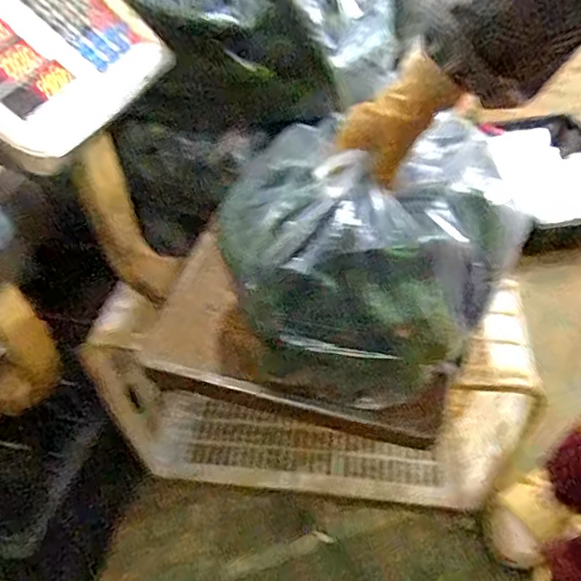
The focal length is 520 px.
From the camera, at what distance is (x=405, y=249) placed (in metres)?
0.43

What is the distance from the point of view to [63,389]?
0.85 m

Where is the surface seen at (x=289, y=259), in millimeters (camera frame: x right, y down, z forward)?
(-1, -28, 464)

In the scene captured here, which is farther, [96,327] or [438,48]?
[96,327]

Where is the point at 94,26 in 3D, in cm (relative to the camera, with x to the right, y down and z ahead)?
(-20.1, -27.0, 53.3)

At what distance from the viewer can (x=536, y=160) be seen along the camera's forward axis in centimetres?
160.9

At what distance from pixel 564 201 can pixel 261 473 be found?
3.904 ft

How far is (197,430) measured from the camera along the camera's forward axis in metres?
1.05

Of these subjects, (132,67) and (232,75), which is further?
(232,75)

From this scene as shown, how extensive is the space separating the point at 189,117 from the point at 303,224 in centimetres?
39.1

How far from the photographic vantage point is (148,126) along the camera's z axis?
2.648ft

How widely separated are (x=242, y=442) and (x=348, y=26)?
75.8 centimetres

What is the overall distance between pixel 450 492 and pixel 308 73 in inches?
29.15

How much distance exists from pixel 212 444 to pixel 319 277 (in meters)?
0.68

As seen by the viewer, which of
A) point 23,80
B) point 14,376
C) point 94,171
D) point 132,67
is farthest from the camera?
point 14,376

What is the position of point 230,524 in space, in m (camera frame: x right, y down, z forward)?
(-0.107, 0.419, 0.932)

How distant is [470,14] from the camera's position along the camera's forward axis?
1.314 ft

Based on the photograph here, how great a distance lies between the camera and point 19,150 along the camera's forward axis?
437 mm

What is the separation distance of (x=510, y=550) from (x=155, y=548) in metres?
0.61

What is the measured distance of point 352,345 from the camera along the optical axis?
1.530 feet

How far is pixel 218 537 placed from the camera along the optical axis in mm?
919

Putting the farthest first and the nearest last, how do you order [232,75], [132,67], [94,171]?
1. [232,75]
2. [94,171]
3. [132,67]

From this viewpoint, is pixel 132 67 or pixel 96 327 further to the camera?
pixel 96 327
